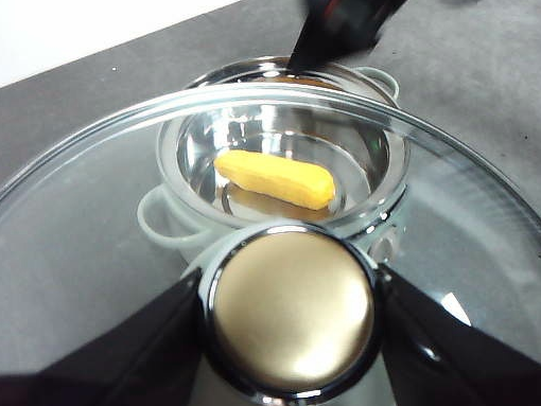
which is deeper the surface at x=208, y=282 or the surface at x=111, y=242
The surface at x=111, y=242.
Which is closer: the surface at x=163, y=166, the surface at x=106, y=249?
The surface at x=163, y=166.
Estimate the camera's range to the surface at x=395, y=94.
About 0.510 m.
